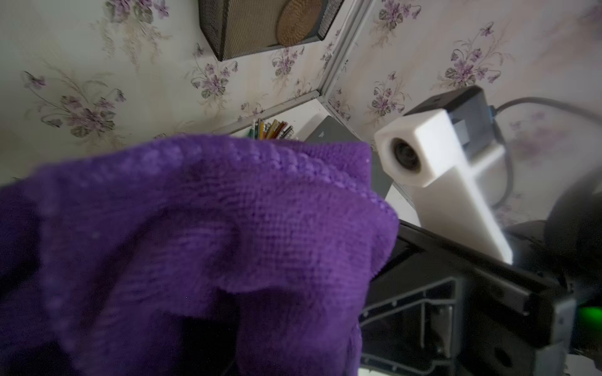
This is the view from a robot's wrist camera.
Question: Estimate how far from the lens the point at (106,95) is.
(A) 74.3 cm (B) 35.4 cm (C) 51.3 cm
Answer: B

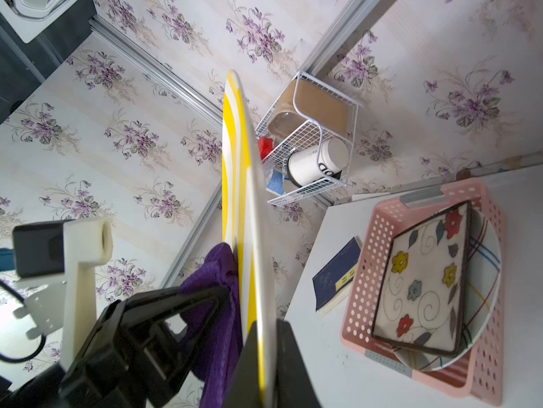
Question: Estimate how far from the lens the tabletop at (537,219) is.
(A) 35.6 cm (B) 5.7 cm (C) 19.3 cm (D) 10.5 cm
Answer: A

